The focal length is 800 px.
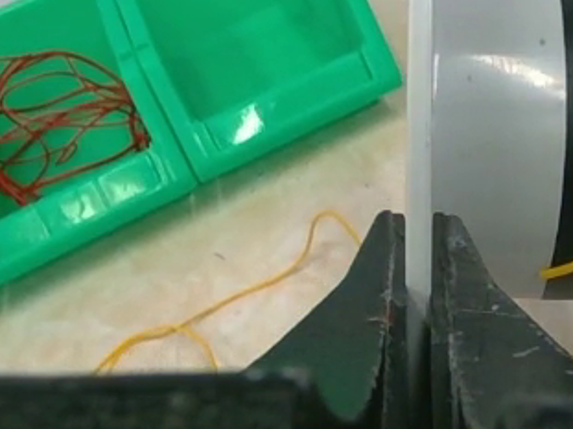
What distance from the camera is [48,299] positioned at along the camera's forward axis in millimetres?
444

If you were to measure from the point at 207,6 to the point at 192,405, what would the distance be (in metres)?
0.535

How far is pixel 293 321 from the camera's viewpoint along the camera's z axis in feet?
1.242

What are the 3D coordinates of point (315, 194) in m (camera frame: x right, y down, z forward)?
(0.017, -0.011, 0.428)

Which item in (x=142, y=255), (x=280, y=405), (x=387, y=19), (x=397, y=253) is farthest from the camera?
(x=387, y=19)

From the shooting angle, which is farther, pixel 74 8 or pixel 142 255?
pixel 74 8

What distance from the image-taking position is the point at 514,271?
170mm

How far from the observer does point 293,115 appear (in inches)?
16.69

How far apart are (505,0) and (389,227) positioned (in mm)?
61

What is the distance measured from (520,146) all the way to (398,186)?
0.258 meters

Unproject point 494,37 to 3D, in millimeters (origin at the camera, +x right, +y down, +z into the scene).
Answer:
(43, -36, 158)

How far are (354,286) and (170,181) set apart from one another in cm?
31.9

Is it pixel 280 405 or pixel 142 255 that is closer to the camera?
pixel 280 405

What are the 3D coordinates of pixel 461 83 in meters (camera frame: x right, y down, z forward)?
(0.035, -0.026, 0.156)

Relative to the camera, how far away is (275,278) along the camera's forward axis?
0.399 meters

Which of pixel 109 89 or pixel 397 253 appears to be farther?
pixel 109 89

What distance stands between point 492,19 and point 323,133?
0.981 feet

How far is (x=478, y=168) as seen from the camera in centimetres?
15.8

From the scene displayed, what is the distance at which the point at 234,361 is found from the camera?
37.5 centimetres

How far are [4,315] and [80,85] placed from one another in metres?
0.165

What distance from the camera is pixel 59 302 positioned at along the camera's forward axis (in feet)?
1.443

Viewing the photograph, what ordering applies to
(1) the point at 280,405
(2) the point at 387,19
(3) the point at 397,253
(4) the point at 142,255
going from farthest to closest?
(2) the point at 387,19, (4) the point at 142,255, (3) the point at 397,253, (1) the point at 280,405

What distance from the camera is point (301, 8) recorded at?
54.3 centimetres
